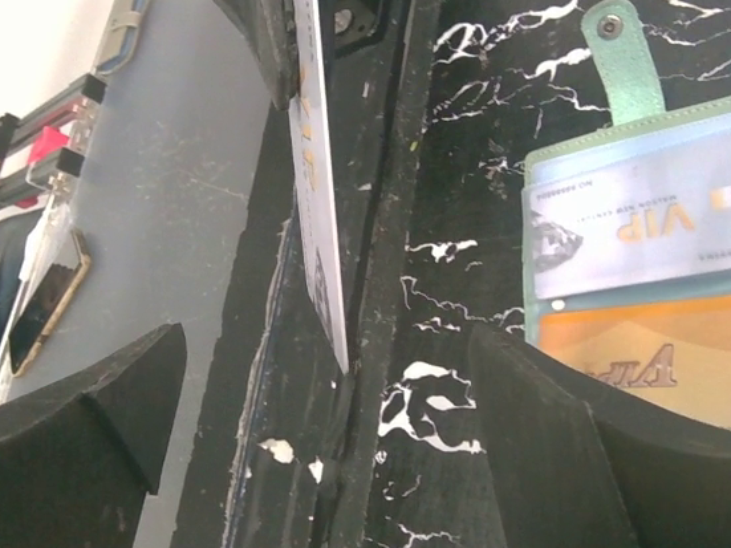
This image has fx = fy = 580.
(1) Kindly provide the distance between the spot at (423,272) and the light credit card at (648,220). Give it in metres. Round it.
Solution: 0.11
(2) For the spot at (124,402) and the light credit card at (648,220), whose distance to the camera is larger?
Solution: light credit card at (648,220)
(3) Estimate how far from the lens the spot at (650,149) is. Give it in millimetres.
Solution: 242
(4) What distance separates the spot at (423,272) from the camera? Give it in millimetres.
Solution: 309
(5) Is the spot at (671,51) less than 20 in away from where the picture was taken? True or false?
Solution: True
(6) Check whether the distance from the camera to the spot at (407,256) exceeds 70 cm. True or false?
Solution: False
